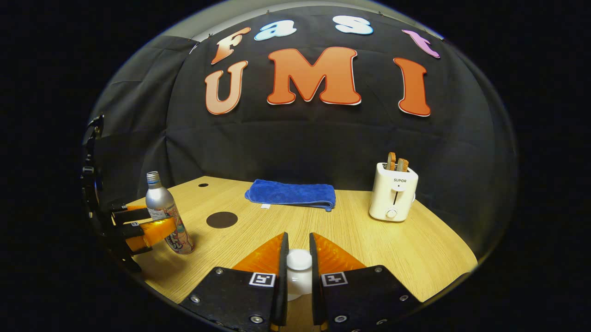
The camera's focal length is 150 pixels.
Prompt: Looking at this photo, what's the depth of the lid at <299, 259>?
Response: About 10.2 centimetres from the camera.

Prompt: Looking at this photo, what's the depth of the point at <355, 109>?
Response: About 46.2 centimetres from the camera.

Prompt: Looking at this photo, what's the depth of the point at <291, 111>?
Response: About 52.9 centimetres from the camera.

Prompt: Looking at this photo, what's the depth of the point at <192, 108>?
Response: About 61.7 centimetres from the camera.

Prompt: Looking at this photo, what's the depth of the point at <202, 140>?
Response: About 67.0 centimetres from the camera.

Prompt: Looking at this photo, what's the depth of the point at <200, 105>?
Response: About 59.6 centimetres from the camera.

